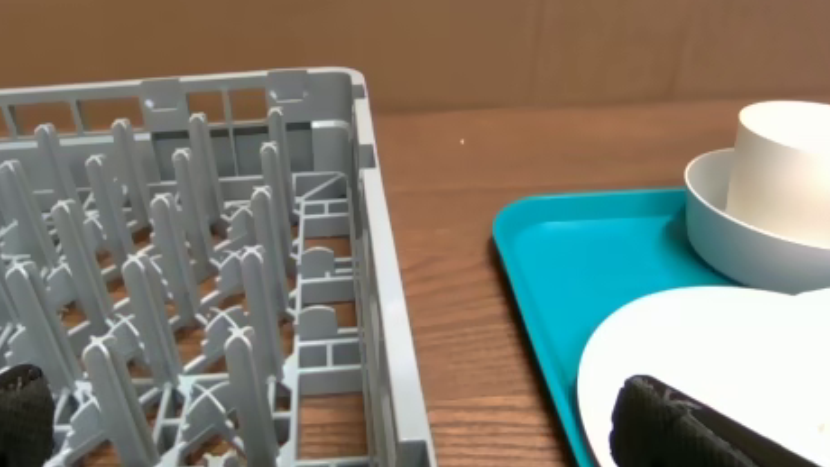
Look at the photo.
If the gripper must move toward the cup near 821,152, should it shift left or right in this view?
right
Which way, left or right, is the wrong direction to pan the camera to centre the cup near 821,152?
left
